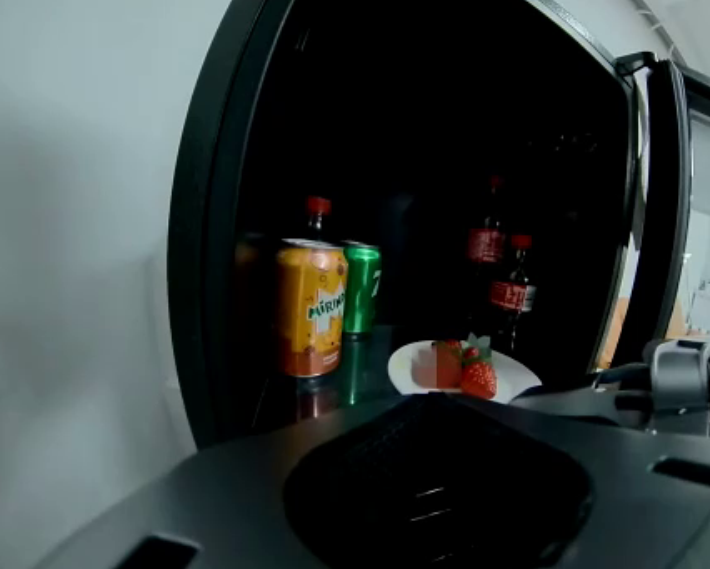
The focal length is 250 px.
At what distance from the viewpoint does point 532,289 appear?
24.3cm

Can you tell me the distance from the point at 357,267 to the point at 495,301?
0.559 feet

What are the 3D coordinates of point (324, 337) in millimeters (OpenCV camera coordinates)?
(-26, 44, 214)

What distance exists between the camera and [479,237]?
11.69 inches

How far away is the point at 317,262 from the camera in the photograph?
0.197 metres

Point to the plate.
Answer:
(415,374)

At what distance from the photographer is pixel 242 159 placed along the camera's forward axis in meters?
0.105

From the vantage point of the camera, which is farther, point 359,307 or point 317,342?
point 359,307

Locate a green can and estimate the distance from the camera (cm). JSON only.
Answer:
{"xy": [362, 289], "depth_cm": 30.6}

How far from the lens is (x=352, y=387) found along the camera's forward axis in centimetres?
22.6

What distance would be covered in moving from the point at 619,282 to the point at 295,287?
31.4cm

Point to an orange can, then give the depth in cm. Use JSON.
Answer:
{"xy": [314, 309], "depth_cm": 20.3}

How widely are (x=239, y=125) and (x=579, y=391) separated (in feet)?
0.771

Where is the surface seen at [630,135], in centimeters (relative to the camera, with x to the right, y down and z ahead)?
(26.9, -15.1, 13.0)

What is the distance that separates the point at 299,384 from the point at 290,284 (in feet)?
0.290

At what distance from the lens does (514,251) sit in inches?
10.30

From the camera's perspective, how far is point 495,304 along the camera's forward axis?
26.6 centimetres

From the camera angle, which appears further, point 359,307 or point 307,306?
point 359,307

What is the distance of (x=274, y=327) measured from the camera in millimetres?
209
